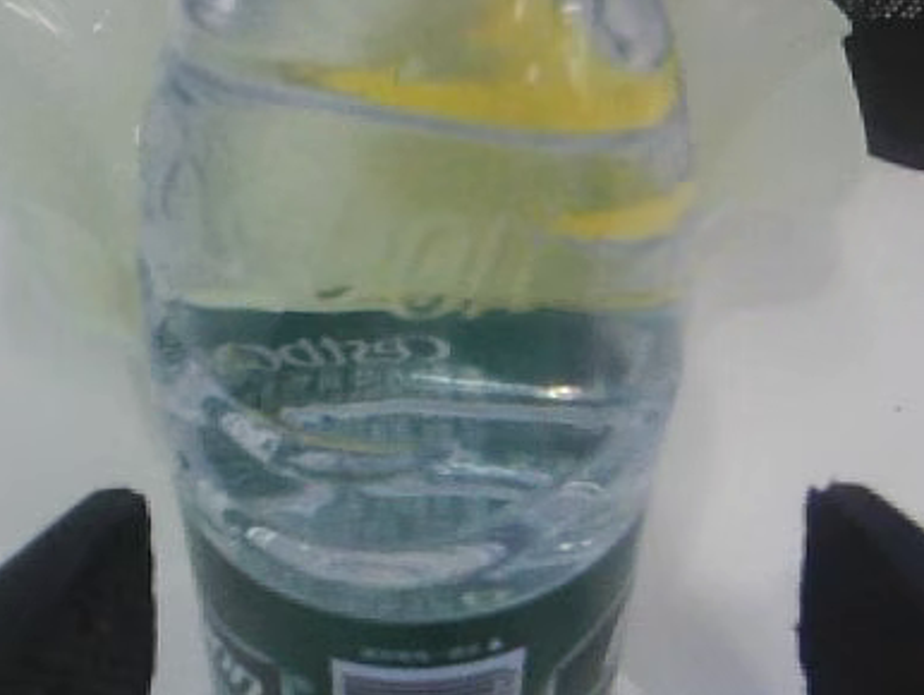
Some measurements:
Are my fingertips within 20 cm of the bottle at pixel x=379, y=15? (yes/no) no
